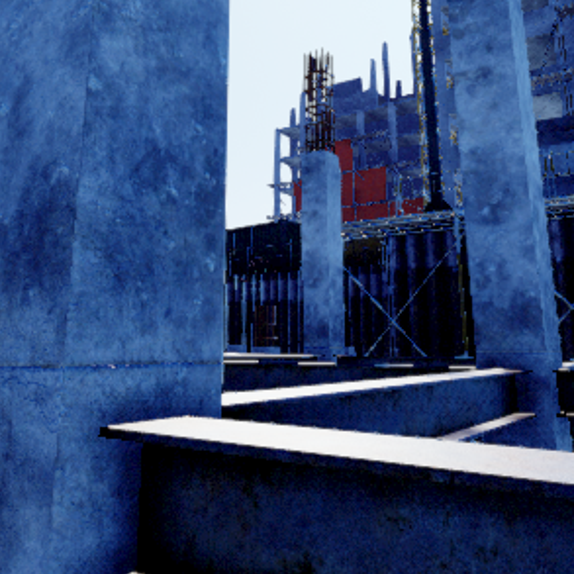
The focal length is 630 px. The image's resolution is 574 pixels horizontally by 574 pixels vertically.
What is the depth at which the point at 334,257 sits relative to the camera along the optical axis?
13.0 metres

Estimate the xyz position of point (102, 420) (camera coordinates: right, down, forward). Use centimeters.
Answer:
(-47, 32, 164)

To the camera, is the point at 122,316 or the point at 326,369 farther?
the point at 326,369

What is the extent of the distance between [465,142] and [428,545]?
5.43 metres

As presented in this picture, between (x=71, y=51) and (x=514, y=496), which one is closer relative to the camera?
(x=514, y=496)

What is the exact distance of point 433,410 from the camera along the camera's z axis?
421 centimetres

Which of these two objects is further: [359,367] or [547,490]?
[359,367]

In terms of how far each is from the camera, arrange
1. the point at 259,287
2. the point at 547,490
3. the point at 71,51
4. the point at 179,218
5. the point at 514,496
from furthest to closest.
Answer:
1. the point at 259,287
2. the point at 179,218
3. the point at 71,51
4. the point at 514,496
5. the point at 547,490

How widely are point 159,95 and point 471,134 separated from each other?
16.1 ft

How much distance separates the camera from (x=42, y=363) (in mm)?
1588

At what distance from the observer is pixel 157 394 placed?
1804 millimetres

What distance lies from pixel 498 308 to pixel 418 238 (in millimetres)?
10806

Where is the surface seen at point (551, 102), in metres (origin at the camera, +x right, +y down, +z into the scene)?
(17.26, -12.20, 40.30)

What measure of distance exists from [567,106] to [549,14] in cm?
712

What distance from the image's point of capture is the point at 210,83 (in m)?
2.04

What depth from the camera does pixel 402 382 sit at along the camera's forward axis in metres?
3.65

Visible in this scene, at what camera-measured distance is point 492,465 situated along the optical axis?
1189mm

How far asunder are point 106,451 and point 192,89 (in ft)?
3.62

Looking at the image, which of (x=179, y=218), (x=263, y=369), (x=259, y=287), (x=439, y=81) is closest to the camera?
(x=179, y=218)

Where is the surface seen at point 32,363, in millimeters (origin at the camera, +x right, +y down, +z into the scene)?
(-644, 181, 1610)

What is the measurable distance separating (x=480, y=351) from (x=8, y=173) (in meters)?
5.04

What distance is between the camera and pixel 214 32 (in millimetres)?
2064

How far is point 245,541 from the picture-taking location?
155 centimetres
